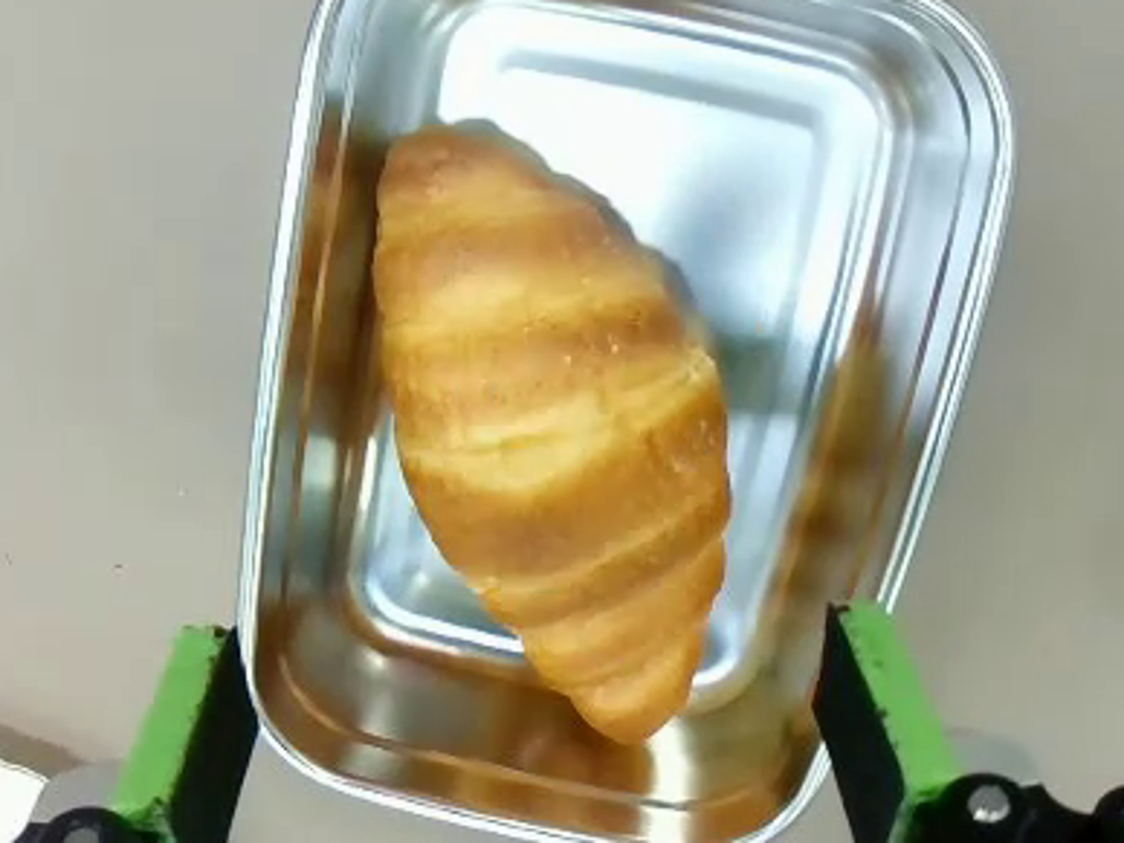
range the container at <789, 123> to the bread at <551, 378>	3 in
